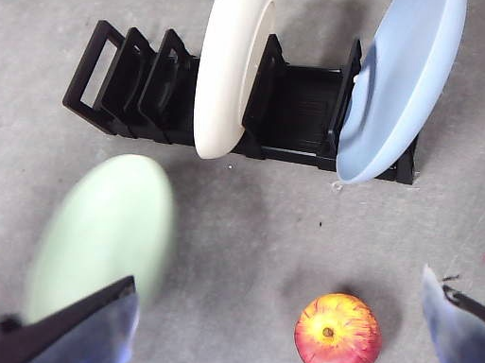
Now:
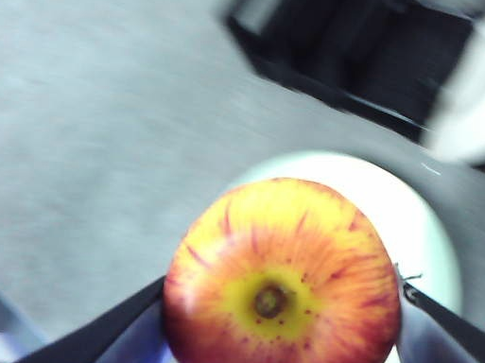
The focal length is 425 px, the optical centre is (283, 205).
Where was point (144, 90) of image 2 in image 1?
[26, 165]
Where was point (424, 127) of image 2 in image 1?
hidden
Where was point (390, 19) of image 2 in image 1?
[185, 74]
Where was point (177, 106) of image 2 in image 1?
[53, 170]
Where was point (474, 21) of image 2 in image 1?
hidden
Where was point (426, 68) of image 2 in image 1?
hidden
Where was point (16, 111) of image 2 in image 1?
out of view
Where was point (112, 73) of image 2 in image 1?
out of view
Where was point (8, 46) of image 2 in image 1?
out of view
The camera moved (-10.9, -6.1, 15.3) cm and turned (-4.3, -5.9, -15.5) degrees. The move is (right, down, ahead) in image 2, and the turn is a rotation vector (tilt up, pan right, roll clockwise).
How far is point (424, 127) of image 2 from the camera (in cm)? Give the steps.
Same point in image 1: hidden, so can't triangulate
Depth ≈ 32.5 cm
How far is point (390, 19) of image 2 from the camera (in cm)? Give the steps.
Same point in image 1: (185, 74)
Lens distortion: small
With the camera's turn undone = (185, 74) rotated by (4.3, 5.9, 15.5) degrees = (271, 25)
Disparity in x = 271 - 390 = -119 px
Pixels from centre = 271 - 283 = -12 px
Depth = (focal length * move right - pixels from centre * move ahead) / disparity = (425 * (-10.9) - (-12) * 15.3) / (-119) = (-4632.5 - (-183.6)) / (-119) = -4448.9 / (-119) = 37.4 cm
